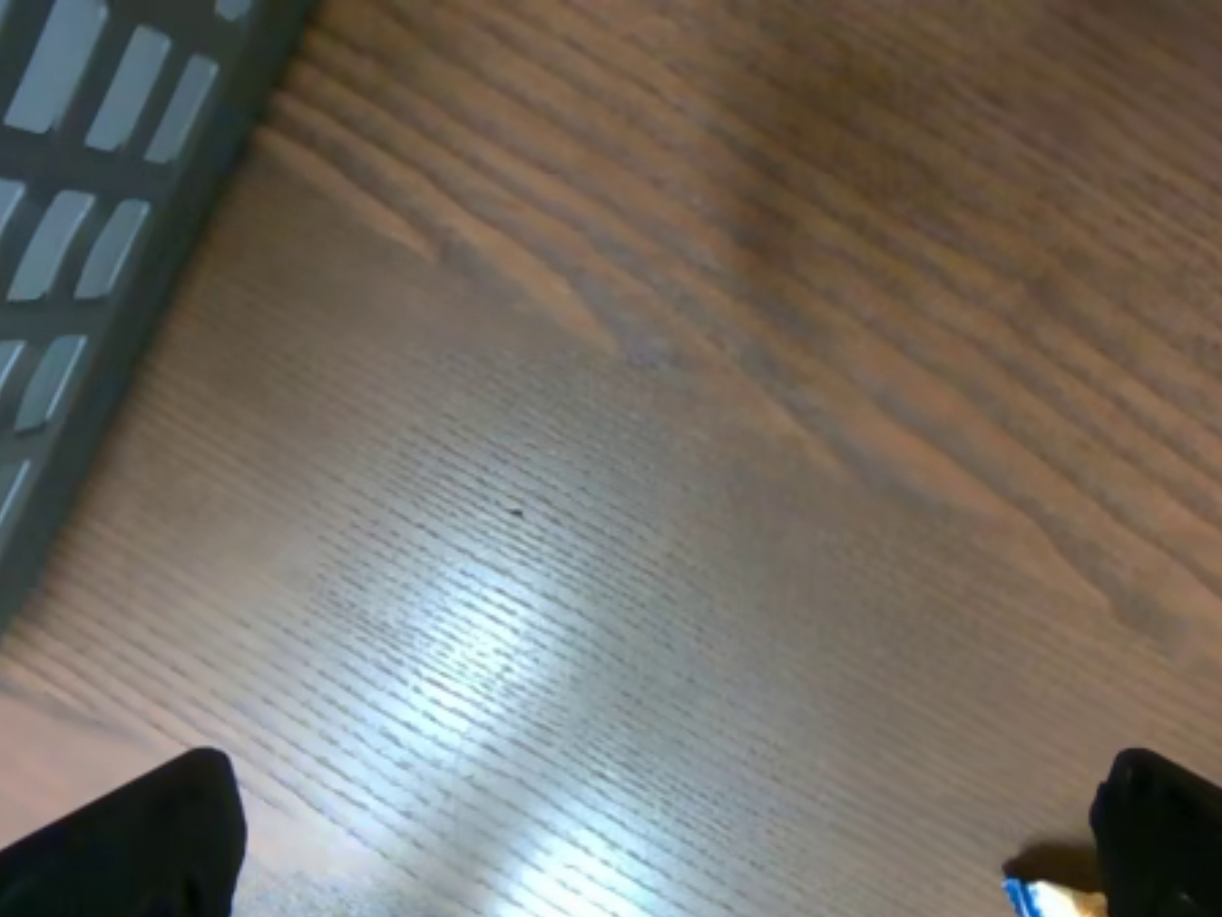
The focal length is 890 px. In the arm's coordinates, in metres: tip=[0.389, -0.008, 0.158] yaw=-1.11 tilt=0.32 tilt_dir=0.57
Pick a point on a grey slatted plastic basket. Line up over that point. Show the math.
Grey slatted plastic basket: at (14, 131)
Going straight down, the gripper lands at: (677, 529)
Gap right in the picture ≈ -0.115 m
Gap up in the picture ≈ 0.087 m
Picture right, in the arm's axes = (cos(yaw), sin(yaw)) = (cos(-1.11), sin(-1.11)) = (0.445, -0.896)
Picture up, in the arm's axes = (-sin(yaw), cos(yaw)) = (0.896, 0.445)
Move = gap right × picture right + gap up × picture up = -0.115 × (0.445, -0.896) + 0.087 × (0.896, 0.445) = (0.027, 0.142) m
New position = tip + move = (0.389, -0.008) + (0.027, 0.142) = (0.416, 0.134) m
Distance to move = √(0.027² + 0.142²) = 0.145 m
Lined up to begin with (within 0.02 m)? 0.145 ≥ 0.02, so no
